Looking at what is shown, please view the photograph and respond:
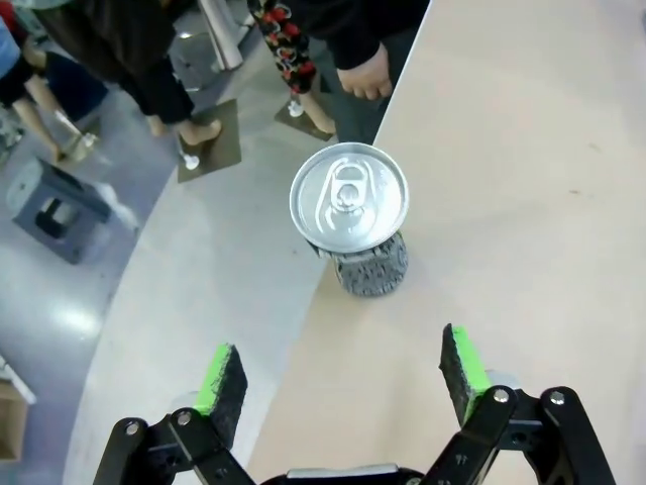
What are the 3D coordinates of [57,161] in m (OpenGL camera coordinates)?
(-1.620, 0.526, -1.756)

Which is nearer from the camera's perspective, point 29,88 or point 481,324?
point 481,324

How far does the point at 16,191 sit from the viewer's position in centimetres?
113.7

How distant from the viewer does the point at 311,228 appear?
157 millimetres

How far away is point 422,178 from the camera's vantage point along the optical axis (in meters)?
0.271

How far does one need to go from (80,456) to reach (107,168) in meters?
1.394

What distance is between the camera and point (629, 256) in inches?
8.40

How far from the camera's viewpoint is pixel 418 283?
242 mm

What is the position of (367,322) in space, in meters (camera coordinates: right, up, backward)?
(0.029, -0.050, -0.240)

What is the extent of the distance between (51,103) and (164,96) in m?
0.929

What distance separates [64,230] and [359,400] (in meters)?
1.764

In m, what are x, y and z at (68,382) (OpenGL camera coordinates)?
(-1.116, -0.585, -1.240)

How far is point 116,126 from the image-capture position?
1748 millimetres

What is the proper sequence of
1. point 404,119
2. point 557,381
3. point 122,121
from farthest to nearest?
point 122,121
point 404,119
point 557,381

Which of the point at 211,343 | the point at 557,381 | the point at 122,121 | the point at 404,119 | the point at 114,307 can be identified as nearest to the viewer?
the point at 557,381

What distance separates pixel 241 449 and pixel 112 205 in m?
1.227

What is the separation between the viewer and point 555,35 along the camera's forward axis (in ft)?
0.994

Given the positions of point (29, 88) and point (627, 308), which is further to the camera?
point (29, 88)

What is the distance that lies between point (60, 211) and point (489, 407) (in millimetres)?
1941

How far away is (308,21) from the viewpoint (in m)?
0.480

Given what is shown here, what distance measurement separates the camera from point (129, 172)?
1585 mm

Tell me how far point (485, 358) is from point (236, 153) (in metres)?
1.429

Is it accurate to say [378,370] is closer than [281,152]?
Yes
